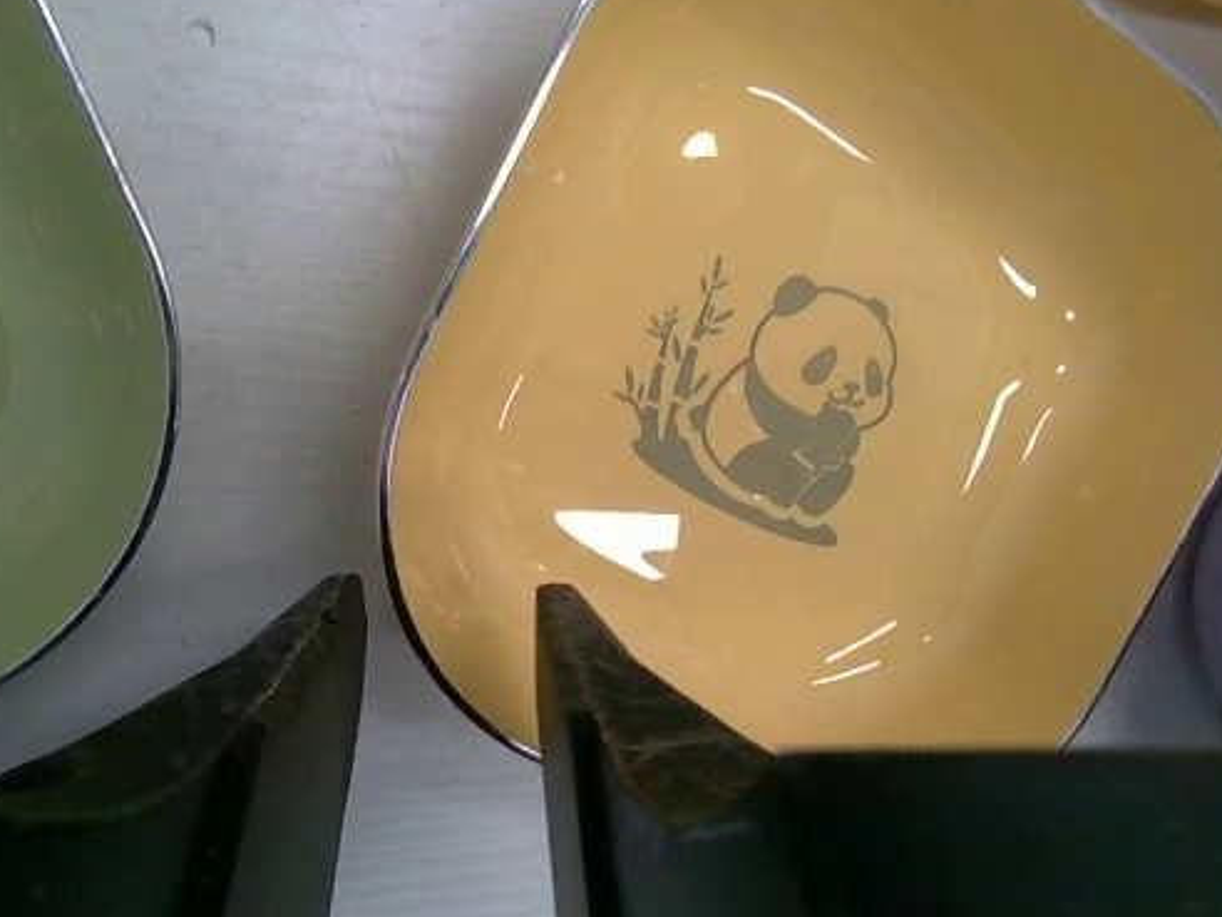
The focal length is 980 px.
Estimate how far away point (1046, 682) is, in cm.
18.4
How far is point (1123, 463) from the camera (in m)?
0.187
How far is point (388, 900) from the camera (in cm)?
19.1
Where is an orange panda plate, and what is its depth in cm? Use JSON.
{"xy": [843, 341], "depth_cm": 19.0}
